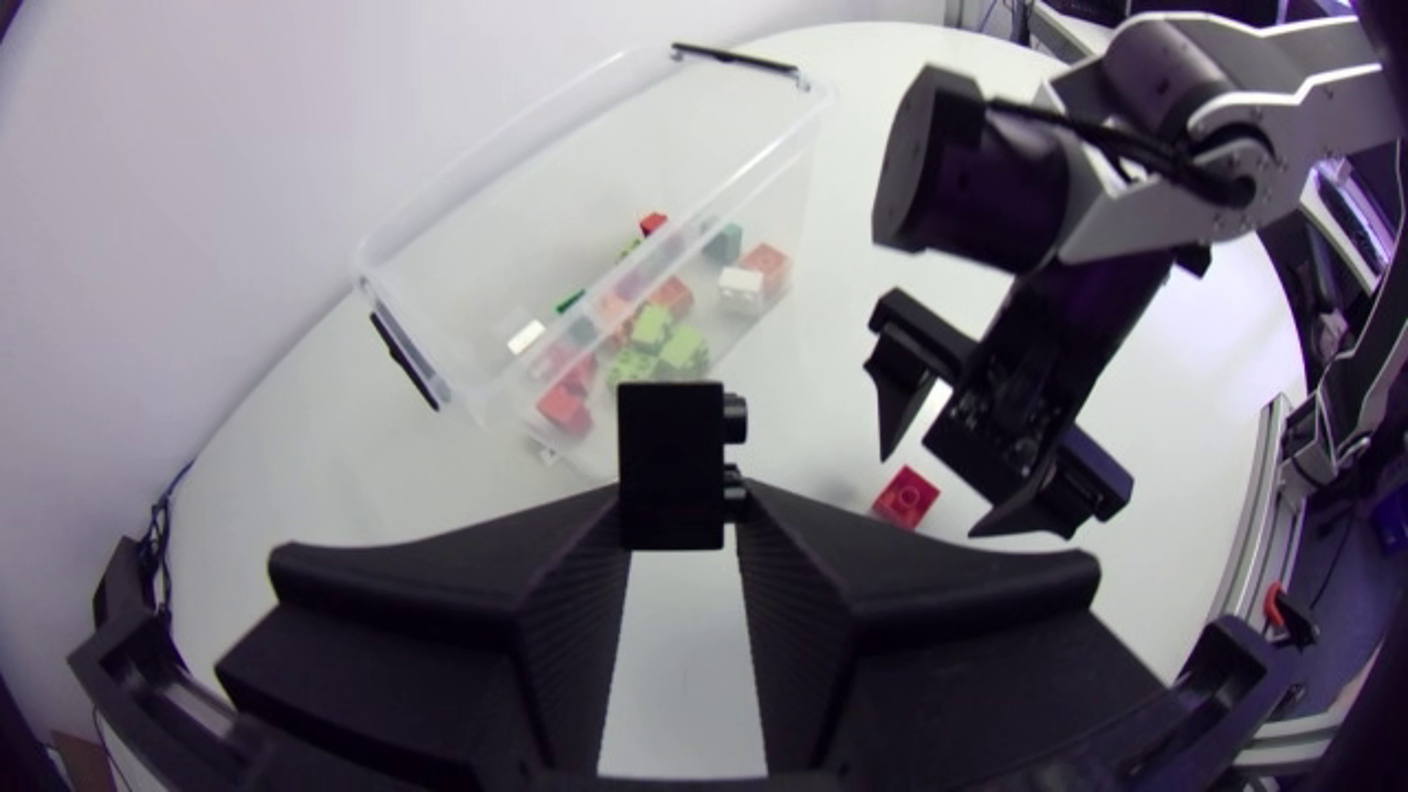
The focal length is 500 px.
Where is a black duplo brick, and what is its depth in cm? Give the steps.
Position in the image: (672, 458)
Edge pixels: (680, 380), (683, 550)
Size in pixels = √((683 − 680)² + (550 − 380)²) = 170 px
Real size ≈ 3.4 cm
Distance from the camera = focal length × real size ÷ size in pixels = 500 × 3.4 ÷ 170 = 10.0 cm
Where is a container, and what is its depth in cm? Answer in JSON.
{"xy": [577, 150], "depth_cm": 35.1}
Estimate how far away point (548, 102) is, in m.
0.314
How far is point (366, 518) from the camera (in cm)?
35.7
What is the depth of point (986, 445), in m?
0.199
